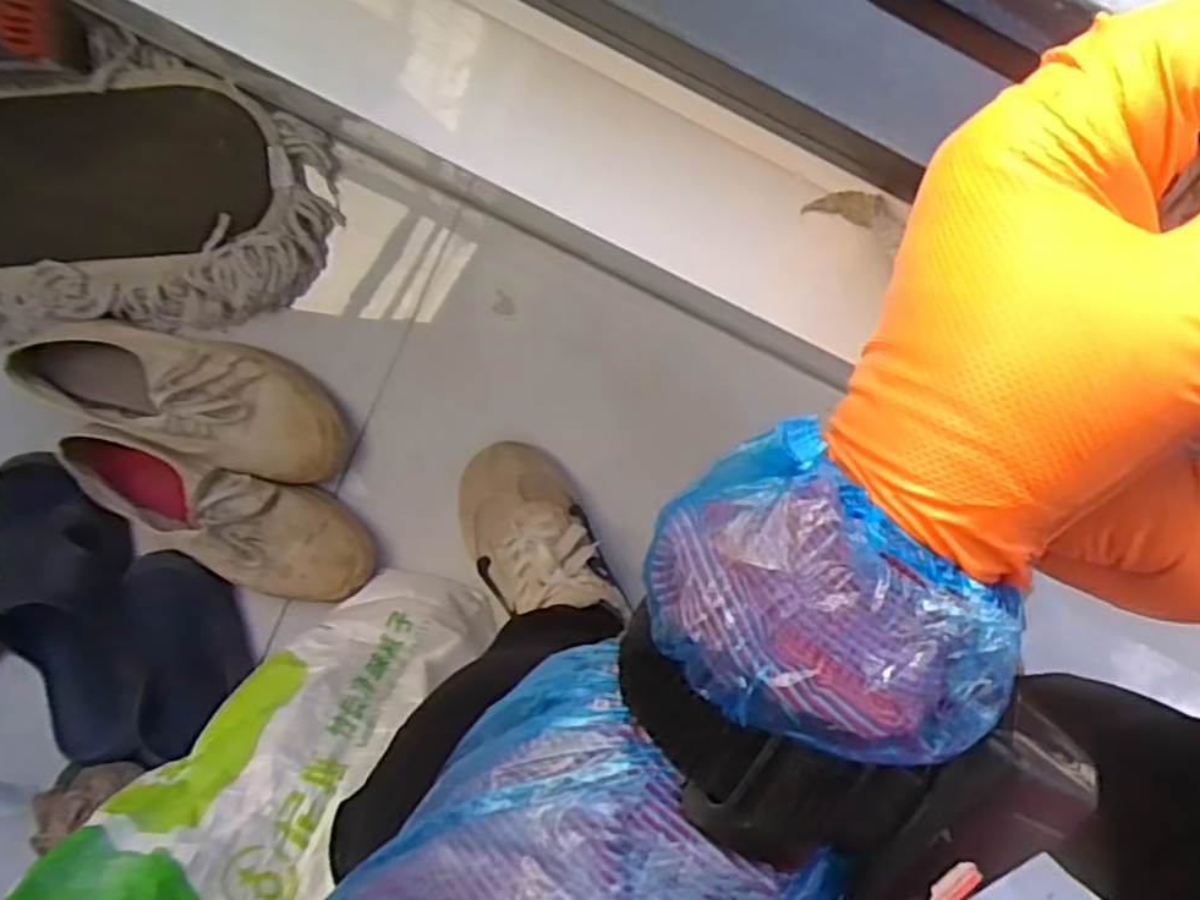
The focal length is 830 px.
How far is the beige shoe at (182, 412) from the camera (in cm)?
64.1
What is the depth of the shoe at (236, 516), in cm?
65.1
